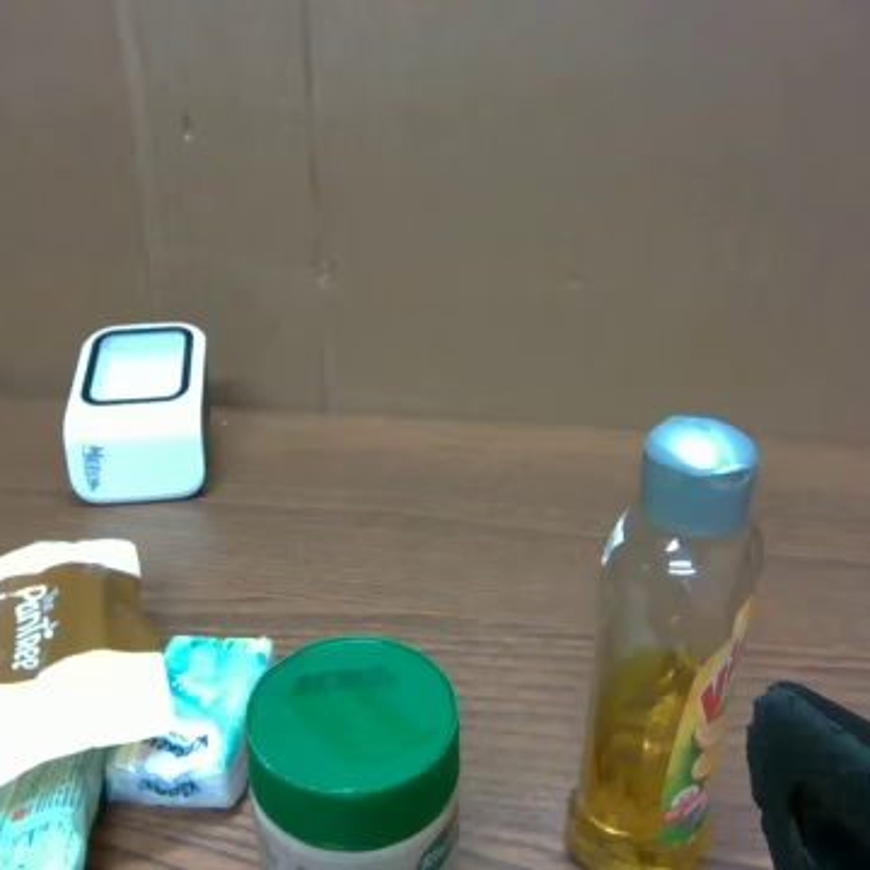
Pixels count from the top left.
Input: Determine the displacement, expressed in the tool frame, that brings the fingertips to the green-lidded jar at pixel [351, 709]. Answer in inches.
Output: 0.3 inches to the left; 4.0 inches down; 4.2 inches forward.
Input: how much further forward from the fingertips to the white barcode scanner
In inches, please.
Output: About 15.7 inches.
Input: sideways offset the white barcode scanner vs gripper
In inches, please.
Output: 6.3 inches to the left.
